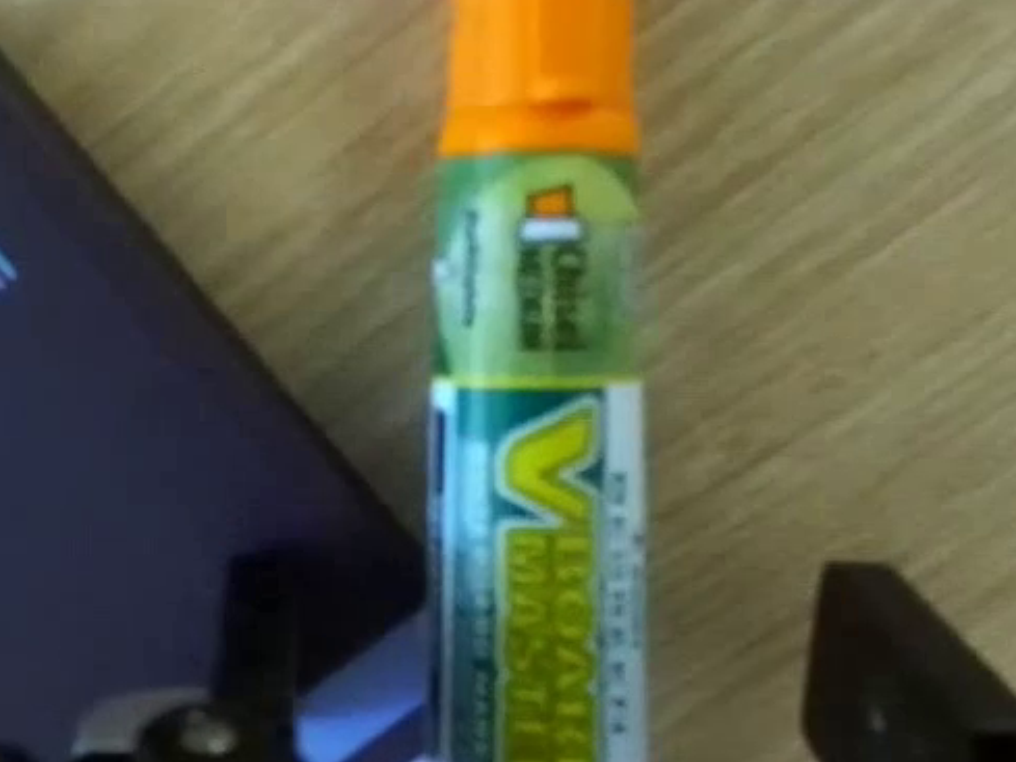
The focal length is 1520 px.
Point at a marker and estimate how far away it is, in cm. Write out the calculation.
Location: (537, 389)
Opposite edges: (435, 377), (638, 377)
Apparent size = 638 − 435 = 203 px
Physical size ≈ 1.9 cm
Distance from the camera = focal length × physical size / apparent size = 1520 × 1.9 / 203 = 14.2 cm
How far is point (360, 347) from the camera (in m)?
0.165
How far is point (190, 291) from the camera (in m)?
0.158
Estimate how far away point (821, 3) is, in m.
0.156
